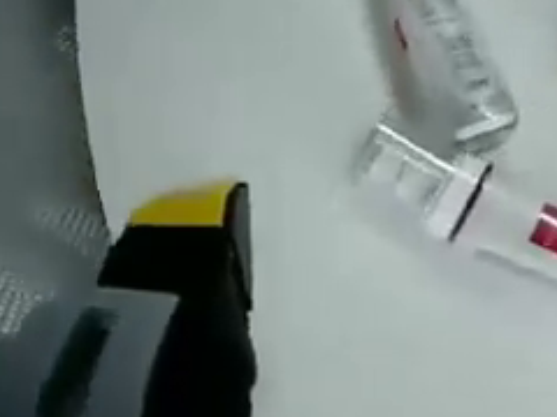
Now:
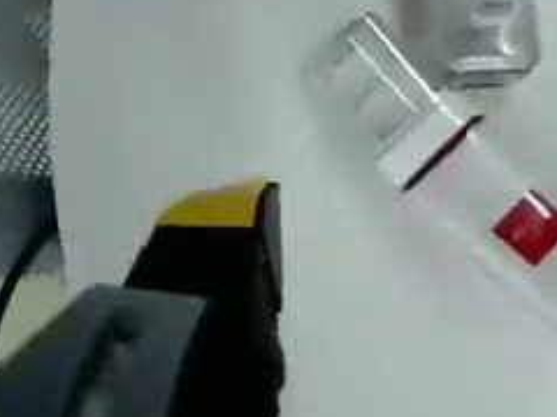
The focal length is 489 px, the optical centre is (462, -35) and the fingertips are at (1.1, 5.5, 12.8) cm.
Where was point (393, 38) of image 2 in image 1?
[404, 133]
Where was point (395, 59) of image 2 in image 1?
[411, 148]
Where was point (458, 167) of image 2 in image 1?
[485, 210]
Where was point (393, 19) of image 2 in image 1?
[400, 118]
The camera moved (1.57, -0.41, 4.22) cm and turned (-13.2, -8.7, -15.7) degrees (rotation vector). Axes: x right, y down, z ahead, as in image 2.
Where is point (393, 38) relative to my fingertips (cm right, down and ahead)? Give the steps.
In image 1: (404, 133)
Lens distortion: small
Without the rotation = (404, 133) rotated by (13.2, 8.7, 15.7) degrees = (453, 4)
Shift in x = 453 - 393 = 60 px
Pixels from centre = 453 - 462 = -9 px
Depth = (focal length × move right - pixels from centre × move ahead) / shift = (489 × 1.57 - (-9) × 4.22) / 60 = (767.73 - (-37.98)) / 60 = 805.71 / 60 = 13.4 cm
Right of the camera = (x - centre x) × depth / focal length = (393 - 462) × 13.4 / 489 = -1.9 cm
Down from the camera = (y - centre y) × depth / focal length = (38 - (-35)) × 13.4 / 489 = 2.0 cm
Offset = (right, down, depth) - fingertips = (-1.9, 2.0, 13.4) - (1.1, 5.5, 12.8) = (-3.0, -3.5, 0.6) cm
Would closing now pinch that exact spot? no
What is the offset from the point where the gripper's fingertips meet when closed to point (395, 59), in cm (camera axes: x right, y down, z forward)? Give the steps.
In image 1: (411, 148)
Lens distortion: small
Without the rotation = (411, 148) rotated by (13.2, 8.7, 15.7) degrees = (456, 19)
Shift in x = 456 - 395 = 61 px
Pixels from centre = 456 - 462 = -6 px
Depth = (focal length × move right - pixels from centre × move ahead) / shift = (489 × 1.57 - (-6) × 4.22) / 61 = (767.73 - (-25.32)) / 61 = 793.05 / 61 = 13.0 cm
Right of the camera = (x - centre x) × depth / focal length = (395 - 462) × 13.0 / 489 = -1.8 cm
Down from the camera = (y - centre y) × depth / focal length = (59 - (-35)) × 13.0 / 489 = 2.5 cm
Offset = (right, down, depth) - fingertips = (-1.8, 2.5, 13.0) - (1.1, 5.5, 12.8) = (-2.9, -3.0, 0.2) cm
Would closing now pinch that exact spot? no
